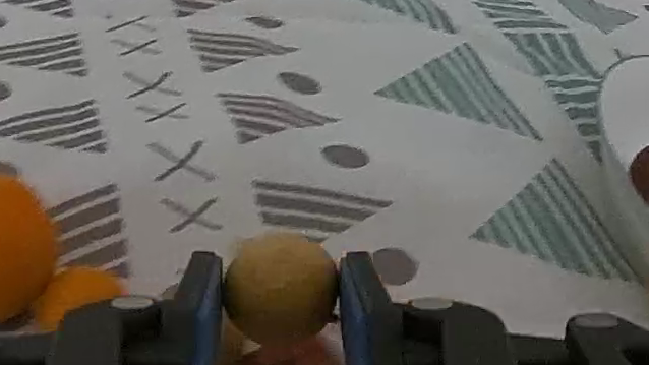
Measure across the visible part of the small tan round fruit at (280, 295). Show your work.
Real size ≈ 2.2 cm
Edge pixels: (280, 233), (280, 344)
Size in the image = 344 - 233 = 111 px
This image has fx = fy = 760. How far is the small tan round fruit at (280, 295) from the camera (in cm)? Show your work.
Depth = focal length × real size / size in the image = 760 × 2.2 / 111 = 15.1 cm
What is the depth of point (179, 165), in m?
0.252
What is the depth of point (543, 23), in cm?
42.9
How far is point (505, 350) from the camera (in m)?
0.090
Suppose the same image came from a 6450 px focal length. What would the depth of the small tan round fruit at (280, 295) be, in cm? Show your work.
Depth = focal length × real size / size in the image = 6450 × 2.2 / 111 = 127.8 cm
